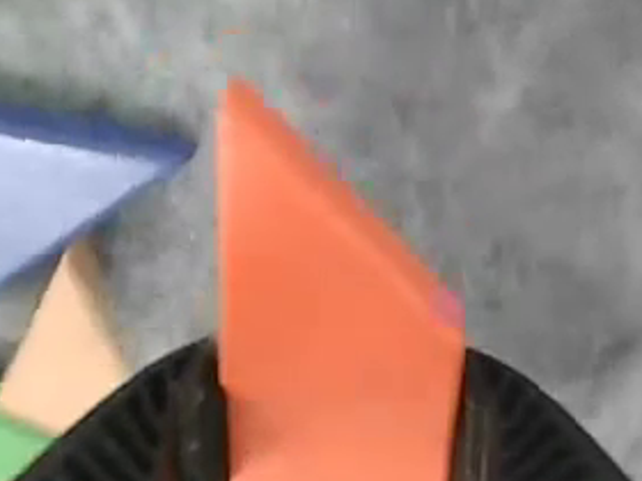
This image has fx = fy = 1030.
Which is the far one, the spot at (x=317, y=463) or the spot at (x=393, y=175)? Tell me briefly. The spot at (x=393, y=175), it's more distant.
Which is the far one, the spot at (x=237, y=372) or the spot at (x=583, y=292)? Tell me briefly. The spot at (x=583, y=292), it's more distant.
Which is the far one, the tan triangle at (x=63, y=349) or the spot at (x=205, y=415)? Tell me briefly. The tan triangle at (x=63, y=349), it's more distant.
